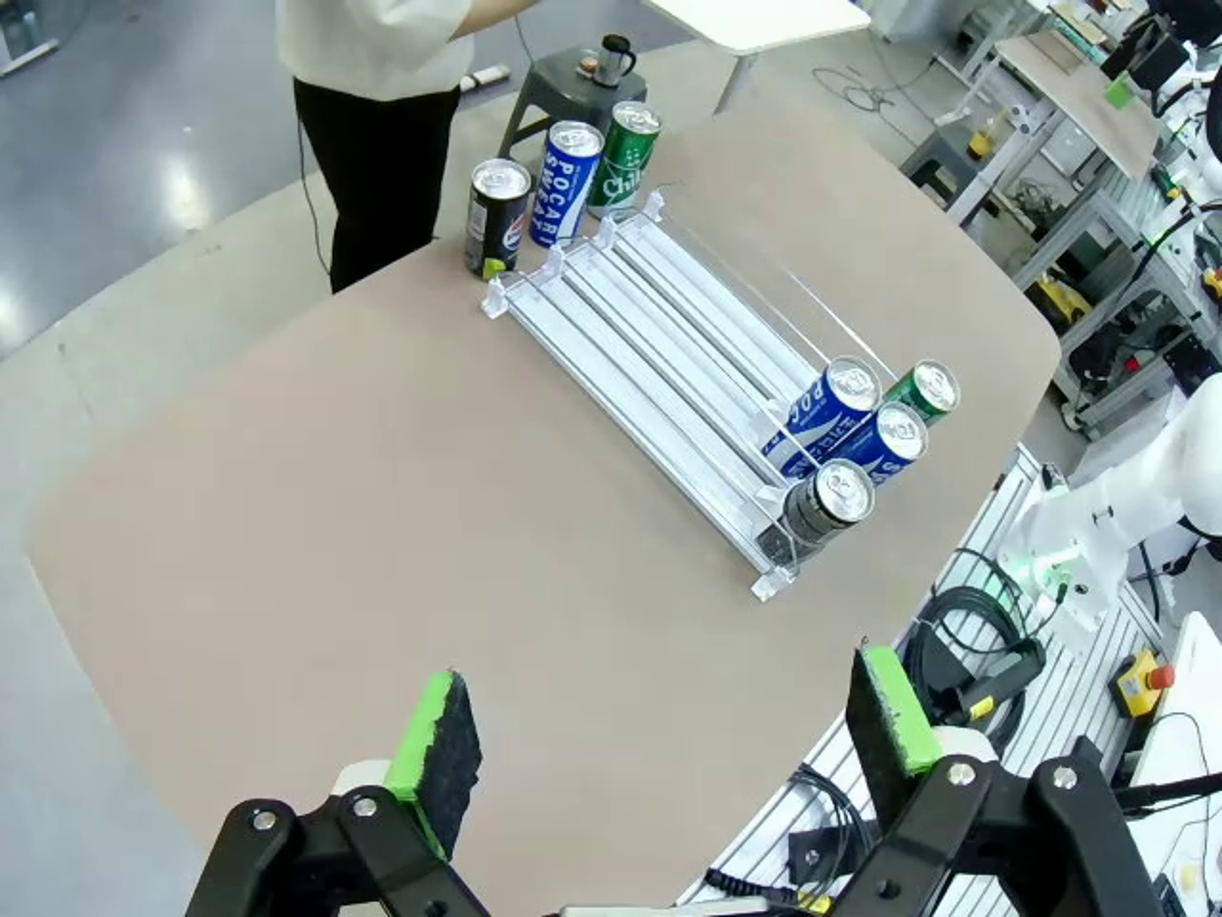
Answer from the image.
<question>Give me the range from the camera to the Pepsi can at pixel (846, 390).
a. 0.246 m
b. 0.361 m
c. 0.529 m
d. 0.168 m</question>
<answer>c</answer>
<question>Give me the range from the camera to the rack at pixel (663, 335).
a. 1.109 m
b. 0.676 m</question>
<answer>b</answer>
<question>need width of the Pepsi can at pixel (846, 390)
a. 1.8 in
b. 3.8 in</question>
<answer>a</answer>
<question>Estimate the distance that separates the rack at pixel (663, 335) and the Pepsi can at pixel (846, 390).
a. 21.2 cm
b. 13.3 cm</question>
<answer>a</answer>
